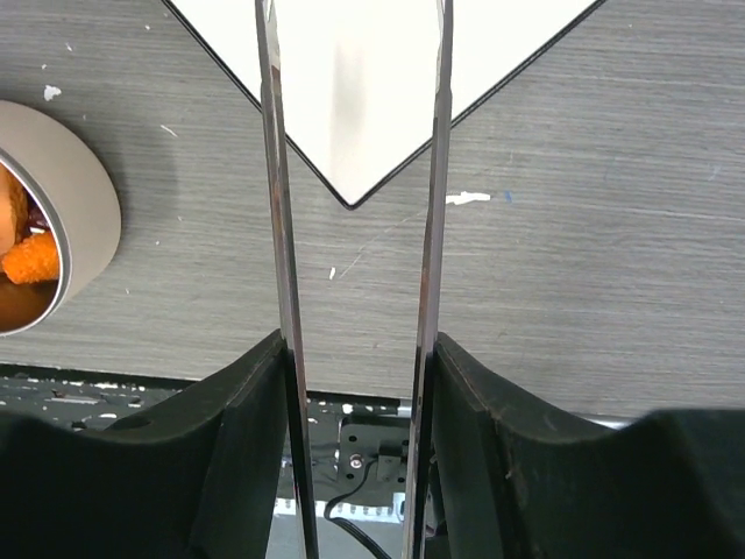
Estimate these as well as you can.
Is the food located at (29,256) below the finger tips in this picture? No.
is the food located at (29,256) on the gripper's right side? no
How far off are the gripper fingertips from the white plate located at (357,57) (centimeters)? The Euclidean distance from the gripper fingertips to the white plate is 14.7 centimetres.
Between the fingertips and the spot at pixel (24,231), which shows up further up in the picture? The spot at pixel (24,231) is further up in the picture.
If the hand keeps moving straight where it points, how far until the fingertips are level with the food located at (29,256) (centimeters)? Along the tool axis, the food located at (29,256) sits beyond the tool tip by 8.7 centimetres.
